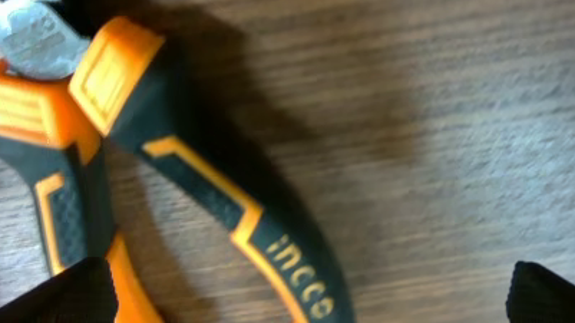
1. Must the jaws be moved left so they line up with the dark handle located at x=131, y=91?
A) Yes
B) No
A)
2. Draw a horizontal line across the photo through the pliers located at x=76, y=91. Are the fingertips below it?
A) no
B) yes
B)
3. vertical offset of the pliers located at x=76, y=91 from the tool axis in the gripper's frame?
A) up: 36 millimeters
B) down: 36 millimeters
A)
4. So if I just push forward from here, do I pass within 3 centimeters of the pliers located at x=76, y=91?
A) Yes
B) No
B)
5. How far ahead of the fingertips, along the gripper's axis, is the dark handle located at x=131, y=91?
11 millimeters
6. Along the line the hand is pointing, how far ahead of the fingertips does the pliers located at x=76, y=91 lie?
13 millimeters
